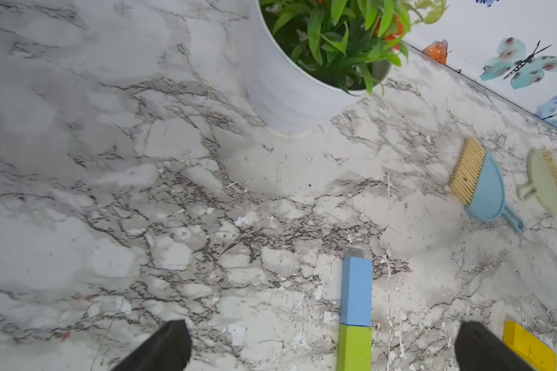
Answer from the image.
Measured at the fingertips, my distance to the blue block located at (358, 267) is 21.1 centimeters.
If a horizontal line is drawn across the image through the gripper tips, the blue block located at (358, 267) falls above it.
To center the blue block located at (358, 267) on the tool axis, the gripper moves 3.9 centimeters right and 13.1 centimeters down.
